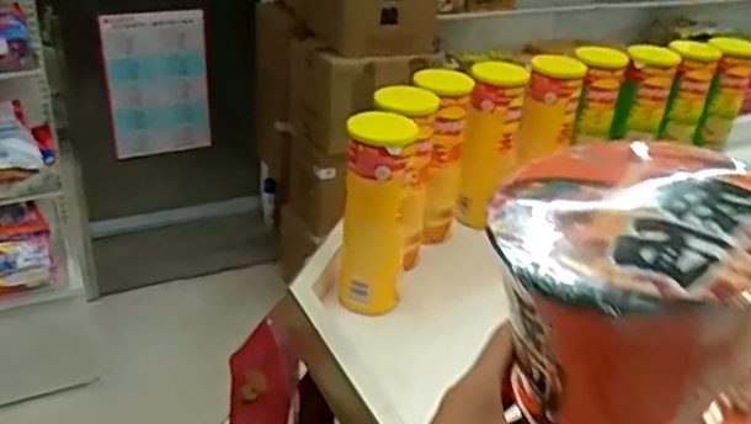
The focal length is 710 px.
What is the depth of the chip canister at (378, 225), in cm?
75.1
